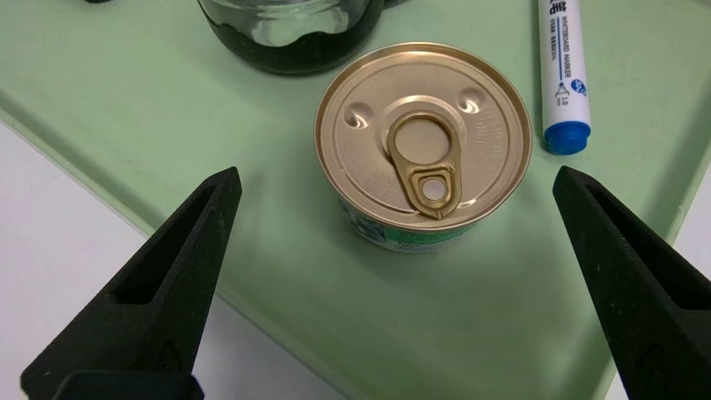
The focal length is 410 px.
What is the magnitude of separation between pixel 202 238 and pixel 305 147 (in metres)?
0.080

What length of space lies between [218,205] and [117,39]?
0.136 m

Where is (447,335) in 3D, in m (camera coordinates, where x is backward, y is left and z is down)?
(-0.138, -0.031, 0.046)

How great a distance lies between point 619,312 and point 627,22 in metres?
0.160

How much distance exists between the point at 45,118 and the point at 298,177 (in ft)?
0.372

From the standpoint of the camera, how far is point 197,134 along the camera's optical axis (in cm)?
16.9

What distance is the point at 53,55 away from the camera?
186 mm

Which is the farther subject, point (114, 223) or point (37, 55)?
point (37, 55)

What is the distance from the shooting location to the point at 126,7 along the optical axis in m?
0.195

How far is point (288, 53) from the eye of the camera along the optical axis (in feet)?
0.496

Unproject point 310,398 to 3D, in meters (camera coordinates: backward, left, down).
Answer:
(-0.133, 0.015, 0.065)

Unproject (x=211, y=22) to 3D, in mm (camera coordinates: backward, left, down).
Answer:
(-153, 54, -67)

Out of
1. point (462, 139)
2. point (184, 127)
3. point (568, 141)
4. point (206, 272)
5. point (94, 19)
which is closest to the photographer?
point (206, 272)

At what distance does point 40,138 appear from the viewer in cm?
17.0

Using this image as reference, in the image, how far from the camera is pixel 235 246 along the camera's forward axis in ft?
0.497

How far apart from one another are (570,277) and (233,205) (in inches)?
4.62

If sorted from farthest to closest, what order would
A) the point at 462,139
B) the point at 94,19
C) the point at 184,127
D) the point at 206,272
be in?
the point at 94,19, the point at 184,127, the point at 462,139, the point at 206,272

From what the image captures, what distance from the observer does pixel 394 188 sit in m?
0.120

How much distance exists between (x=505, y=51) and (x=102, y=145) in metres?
0.176

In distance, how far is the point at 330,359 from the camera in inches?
5.38

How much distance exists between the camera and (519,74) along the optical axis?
0.175 metres

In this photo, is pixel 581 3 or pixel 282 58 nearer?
pixel 282 58

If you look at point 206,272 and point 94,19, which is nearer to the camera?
point 206,272
